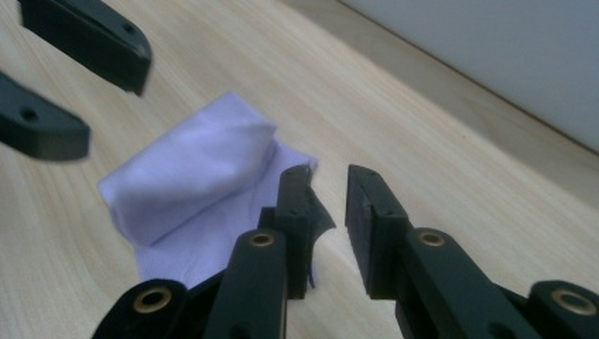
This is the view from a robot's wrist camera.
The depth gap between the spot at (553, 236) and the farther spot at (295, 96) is 4.9 cm.
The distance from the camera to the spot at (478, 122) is 17.2 cm.
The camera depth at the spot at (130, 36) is 9.5 cm.
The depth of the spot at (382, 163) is 16.3 cm.
